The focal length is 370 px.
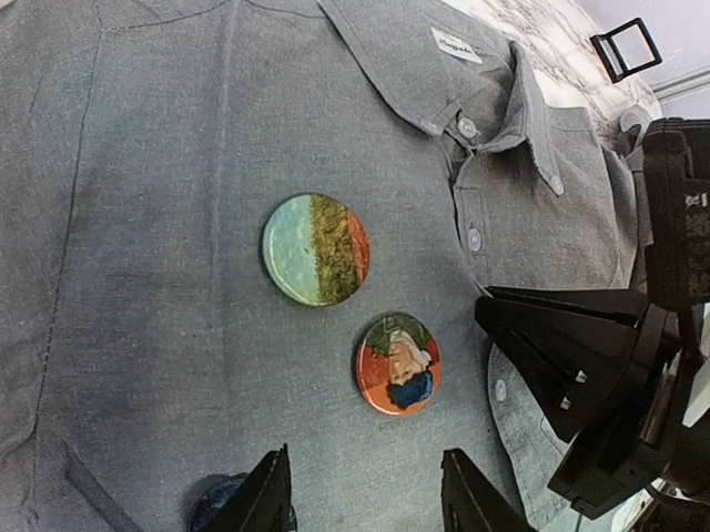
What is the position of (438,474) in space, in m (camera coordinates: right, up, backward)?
(0.038, -0.100, -0.164)

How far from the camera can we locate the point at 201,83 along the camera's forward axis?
12.7 cm

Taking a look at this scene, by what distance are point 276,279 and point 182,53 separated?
0.337ft

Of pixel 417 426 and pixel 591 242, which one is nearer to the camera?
pixel 417 426

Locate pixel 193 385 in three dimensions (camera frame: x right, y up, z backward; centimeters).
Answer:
(-5.8, -3.9, -11.7)

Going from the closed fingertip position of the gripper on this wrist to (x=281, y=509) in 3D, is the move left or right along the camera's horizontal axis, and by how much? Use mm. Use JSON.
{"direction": "left", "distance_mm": 22}

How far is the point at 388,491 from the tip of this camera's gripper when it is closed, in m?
0.073

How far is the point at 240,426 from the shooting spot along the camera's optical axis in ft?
0.404

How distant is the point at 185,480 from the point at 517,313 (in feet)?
0.497

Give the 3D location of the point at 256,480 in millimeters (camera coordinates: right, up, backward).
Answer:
(-24, -48, -75)

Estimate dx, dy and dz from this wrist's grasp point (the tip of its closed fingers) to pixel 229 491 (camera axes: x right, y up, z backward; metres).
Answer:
(-0.050, -0.026, -0.022)

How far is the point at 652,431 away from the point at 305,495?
131mm

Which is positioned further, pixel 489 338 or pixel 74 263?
pixel 489 338

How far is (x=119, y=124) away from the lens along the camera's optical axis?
0.111 m

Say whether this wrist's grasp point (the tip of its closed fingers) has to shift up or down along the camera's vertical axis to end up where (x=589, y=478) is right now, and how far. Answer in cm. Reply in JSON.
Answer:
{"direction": "down", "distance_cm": 2.6}

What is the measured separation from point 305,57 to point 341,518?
0.206 meters

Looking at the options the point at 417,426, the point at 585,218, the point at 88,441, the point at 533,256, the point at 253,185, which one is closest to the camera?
the point at 88,441

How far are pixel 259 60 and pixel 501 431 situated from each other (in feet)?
0.720

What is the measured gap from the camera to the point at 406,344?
0.160 meters

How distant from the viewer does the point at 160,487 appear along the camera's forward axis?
0.105 m

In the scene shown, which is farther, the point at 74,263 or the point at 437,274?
the point at 437,274

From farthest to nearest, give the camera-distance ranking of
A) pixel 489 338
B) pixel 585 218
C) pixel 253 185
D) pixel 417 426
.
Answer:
pixel 585 218, pixel 489 338, pixel 417 426, pixel 253 185

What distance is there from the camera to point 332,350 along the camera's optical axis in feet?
0.473

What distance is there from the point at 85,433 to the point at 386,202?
0.151 m

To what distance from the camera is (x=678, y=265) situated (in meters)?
0.079

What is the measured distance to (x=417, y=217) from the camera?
0.171m

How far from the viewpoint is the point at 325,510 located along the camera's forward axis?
0.442ft
